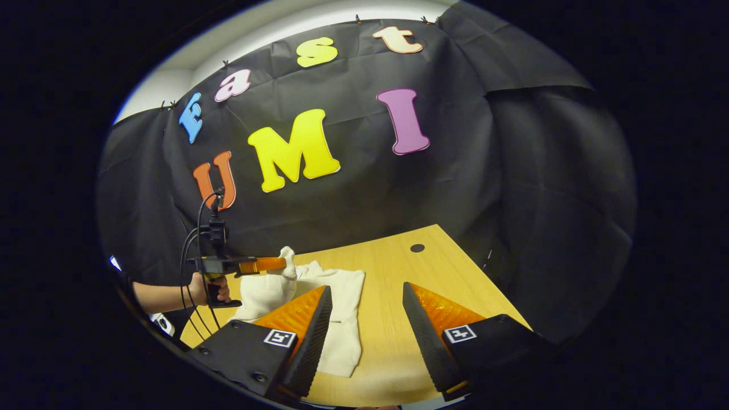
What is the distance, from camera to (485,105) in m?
0.561

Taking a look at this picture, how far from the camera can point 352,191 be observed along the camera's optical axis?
0.743 meters

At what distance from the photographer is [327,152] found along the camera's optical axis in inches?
26.97

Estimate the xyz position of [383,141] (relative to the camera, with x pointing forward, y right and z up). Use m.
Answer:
(0.675, 0.071, 0.307)

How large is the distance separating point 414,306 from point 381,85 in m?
0.819

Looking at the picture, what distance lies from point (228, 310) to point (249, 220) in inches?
19.68

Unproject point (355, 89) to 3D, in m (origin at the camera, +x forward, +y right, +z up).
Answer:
(0.598, -0.040, 0.563)

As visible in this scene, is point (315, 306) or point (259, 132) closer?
point (315, 306)

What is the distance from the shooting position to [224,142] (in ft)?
2.073

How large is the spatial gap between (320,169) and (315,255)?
16.87 inches

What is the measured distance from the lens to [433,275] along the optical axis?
0.494 m

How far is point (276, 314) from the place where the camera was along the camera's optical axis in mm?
94

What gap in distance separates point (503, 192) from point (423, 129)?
485mm

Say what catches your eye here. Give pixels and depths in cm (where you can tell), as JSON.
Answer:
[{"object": "cream sweatshirt", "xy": [336, 307]}, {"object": "wooden table", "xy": [398, 267], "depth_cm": 57.6}, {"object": "raised sleeve", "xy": [268, 288]}]

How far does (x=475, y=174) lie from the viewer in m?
0.711

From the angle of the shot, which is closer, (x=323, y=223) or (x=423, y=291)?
(x=423, y=291)

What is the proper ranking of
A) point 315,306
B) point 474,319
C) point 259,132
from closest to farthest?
point 474,319 → point 315,306 → point 259,132

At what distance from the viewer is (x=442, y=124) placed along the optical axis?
2.112ft
